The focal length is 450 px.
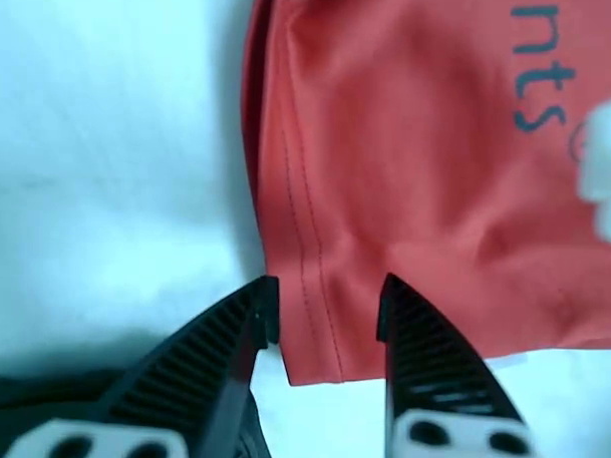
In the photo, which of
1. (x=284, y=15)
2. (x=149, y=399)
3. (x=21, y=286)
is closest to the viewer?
(x=149, y=399)

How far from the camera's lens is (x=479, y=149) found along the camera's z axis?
136 millimetres

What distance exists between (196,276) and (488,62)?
110mm

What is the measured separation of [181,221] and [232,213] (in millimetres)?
17

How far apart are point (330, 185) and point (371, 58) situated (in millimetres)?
38

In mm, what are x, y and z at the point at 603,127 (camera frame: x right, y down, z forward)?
(87, -30, 134)

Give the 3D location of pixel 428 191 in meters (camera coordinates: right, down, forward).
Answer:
(0.038, -0.011, 0.141)

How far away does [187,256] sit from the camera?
5.87 inches

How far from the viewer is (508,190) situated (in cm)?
14.1

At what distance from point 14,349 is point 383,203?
141mm

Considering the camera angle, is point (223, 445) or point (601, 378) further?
point (601, 378)

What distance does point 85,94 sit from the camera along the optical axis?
0.418 ft

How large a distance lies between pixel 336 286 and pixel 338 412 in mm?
59

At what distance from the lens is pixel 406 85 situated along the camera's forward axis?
12.9 cm

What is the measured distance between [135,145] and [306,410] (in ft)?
0.383

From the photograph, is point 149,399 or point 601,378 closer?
point 149,399

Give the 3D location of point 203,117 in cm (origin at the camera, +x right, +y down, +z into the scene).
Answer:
(-3.0, -3.2, 13.1)

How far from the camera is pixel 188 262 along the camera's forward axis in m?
0.150

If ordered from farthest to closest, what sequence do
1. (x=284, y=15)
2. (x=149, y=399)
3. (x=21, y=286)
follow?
(x=21, y=286) > (x=284, y=15) > (x=149, y=399)

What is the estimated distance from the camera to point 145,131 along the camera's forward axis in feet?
0.433

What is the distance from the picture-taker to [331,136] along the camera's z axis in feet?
0.435

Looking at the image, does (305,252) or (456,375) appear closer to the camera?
(456,375)

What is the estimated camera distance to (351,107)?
130mm
